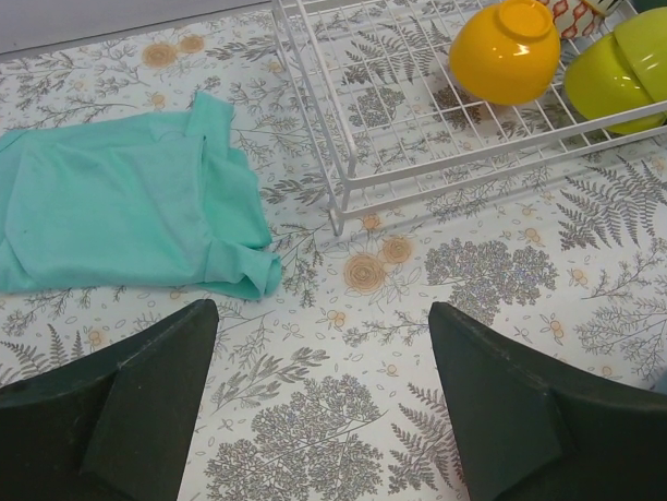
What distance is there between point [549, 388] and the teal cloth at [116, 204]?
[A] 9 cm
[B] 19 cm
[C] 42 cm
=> C
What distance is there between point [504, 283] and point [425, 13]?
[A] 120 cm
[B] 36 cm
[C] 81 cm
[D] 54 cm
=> B
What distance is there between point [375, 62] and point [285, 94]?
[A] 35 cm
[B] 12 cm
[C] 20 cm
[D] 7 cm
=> B
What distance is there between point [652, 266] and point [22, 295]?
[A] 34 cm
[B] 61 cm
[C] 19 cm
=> B
